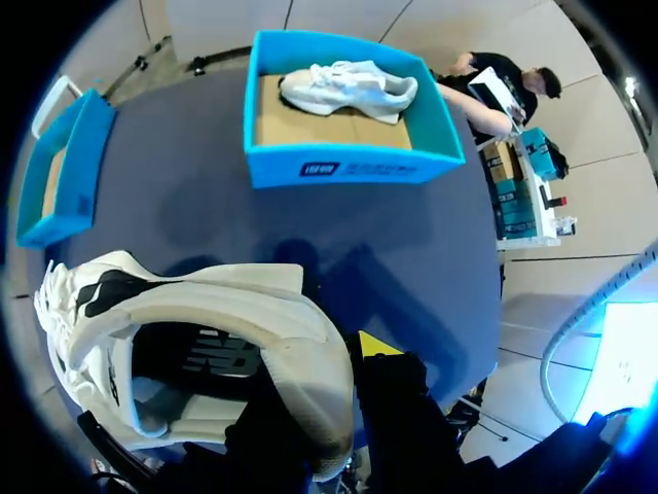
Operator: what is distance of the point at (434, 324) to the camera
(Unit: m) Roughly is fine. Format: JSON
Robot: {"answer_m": 0.47}
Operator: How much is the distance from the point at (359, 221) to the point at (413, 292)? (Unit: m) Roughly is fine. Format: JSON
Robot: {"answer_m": 0.19}
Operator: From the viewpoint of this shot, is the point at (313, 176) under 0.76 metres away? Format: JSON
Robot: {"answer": true}
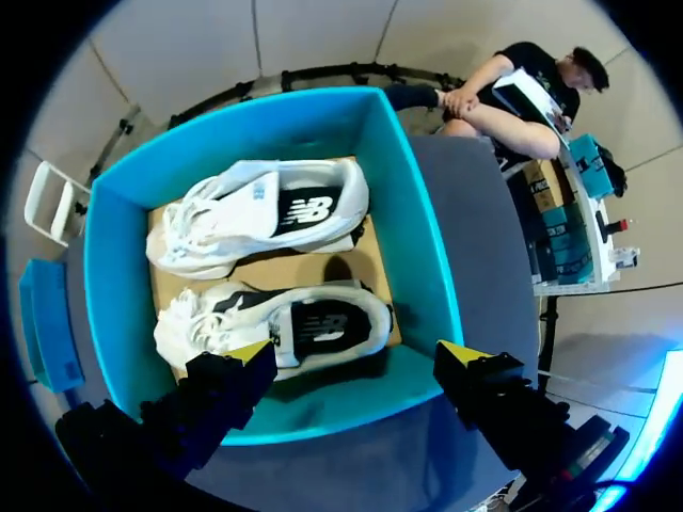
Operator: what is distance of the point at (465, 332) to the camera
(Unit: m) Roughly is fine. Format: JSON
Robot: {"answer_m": 0.32}
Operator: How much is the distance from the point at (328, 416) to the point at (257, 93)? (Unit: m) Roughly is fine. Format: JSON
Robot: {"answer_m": 1.75}
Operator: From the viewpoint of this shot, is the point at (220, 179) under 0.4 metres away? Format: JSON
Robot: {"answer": true}
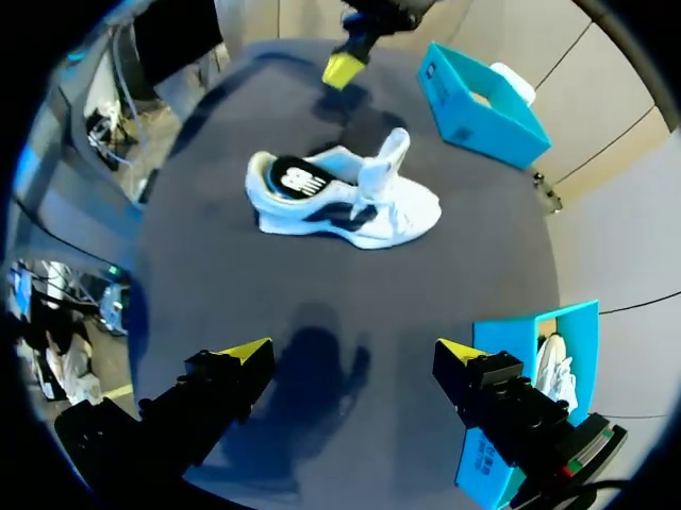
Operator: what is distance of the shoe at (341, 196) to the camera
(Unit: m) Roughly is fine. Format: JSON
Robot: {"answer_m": 0.26}
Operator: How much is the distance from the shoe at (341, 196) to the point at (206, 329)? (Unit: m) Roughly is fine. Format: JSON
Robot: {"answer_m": 0.28}
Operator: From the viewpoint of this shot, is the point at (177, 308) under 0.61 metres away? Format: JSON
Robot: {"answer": true}
